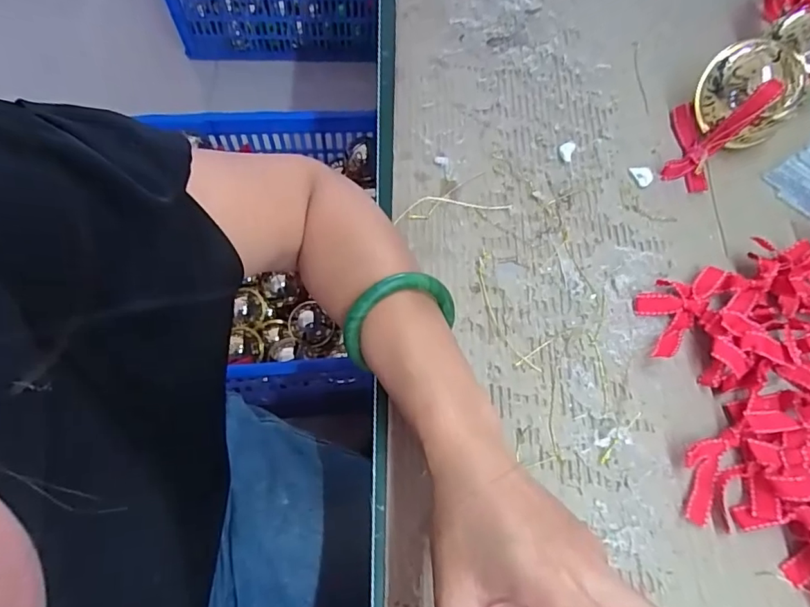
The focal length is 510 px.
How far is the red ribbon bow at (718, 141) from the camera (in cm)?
41.4
